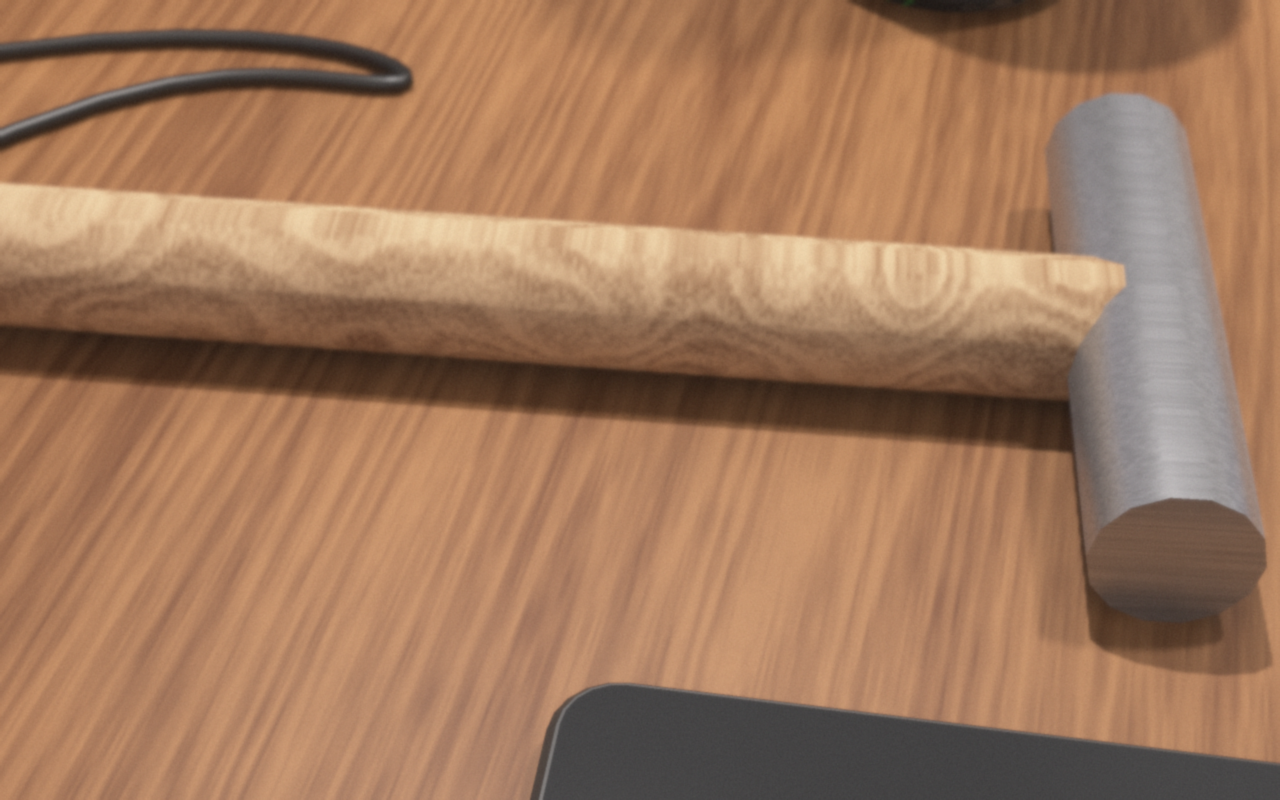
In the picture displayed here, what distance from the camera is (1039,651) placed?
31.7 cm

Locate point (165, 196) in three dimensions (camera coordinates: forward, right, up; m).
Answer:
(0.362, -0.083, 0.036)

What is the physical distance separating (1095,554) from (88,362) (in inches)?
6.94

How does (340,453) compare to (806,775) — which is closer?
(806,775)

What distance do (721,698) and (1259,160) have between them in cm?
18.9

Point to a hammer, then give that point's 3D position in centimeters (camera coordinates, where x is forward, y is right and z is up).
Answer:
(748,318), at (34.6, 1.8, 1.4)

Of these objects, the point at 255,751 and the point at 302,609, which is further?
the point at 302,609

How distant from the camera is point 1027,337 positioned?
0.34m

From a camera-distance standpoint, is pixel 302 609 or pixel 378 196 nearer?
pixel 302 609

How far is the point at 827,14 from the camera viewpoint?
459 millimetres

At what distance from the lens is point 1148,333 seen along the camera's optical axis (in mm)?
334

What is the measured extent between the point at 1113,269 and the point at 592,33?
0.15m

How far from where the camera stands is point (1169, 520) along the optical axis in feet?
1.01

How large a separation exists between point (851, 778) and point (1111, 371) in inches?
3.36

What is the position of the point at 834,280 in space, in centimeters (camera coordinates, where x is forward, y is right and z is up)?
(34.6, 3.3, 2.0)

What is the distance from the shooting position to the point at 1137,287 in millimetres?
343

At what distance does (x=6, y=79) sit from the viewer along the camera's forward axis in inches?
17.05

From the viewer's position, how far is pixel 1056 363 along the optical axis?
13.59 inches
